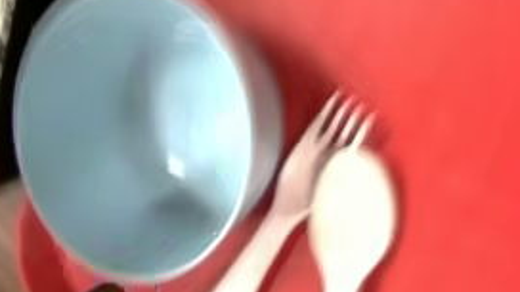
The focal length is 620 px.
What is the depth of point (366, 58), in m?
0.256
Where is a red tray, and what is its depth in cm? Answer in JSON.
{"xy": [492, 128], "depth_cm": 23.7}
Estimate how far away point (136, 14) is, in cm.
26.6
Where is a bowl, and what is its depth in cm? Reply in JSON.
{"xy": [138, 130], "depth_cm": 29.4}
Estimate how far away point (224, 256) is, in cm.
28.6
